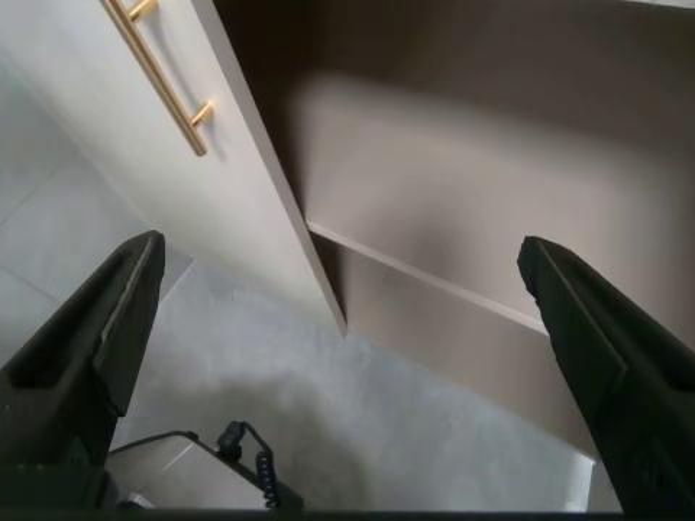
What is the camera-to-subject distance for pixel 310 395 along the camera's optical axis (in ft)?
2.808

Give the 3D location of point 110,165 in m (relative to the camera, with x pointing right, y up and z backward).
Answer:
(-0.358, 0.143, -0.691)

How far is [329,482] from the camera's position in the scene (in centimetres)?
78.0

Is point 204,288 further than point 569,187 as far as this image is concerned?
Yes

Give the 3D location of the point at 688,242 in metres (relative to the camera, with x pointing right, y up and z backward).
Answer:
(0.307, 0.016, -0.453)

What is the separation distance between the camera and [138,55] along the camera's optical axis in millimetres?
313

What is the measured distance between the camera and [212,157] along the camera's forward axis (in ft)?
1.516

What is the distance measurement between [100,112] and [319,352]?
0.555 meters

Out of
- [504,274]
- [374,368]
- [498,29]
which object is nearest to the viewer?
[504,274]

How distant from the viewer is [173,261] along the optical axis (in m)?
0.994

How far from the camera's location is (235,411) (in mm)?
863

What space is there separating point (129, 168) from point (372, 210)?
0.363 meters

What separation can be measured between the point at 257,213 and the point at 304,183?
0.072m

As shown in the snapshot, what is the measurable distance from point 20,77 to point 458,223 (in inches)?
22.60

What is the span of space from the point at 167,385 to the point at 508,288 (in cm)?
71.0

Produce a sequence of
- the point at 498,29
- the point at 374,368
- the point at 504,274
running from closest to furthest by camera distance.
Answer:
the point at 504,274 < the point at 498,29 < the point at 374,368

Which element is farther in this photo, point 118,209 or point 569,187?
point 118,209

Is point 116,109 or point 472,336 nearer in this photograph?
point 116,109

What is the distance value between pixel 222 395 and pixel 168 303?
0.249 meters

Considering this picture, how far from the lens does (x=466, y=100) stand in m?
0.585

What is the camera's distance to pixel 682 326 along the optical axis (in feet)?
1.396

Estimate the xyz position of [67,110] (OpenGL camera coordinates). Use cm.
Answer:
(-35.8, 19.2, -58.0)

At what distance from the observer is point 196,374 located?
91.3 centimetres
